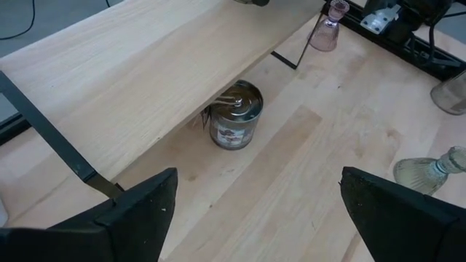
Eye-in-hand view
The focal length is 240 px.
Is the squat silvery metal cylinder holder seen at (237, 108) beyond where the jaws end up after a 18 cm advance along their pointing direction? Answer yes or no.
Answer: Yes.
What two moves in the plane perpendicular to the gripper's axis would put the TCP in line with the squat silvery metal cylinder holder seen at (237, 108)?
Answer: Left: 0.8 cm, then down: 2.4 cm.
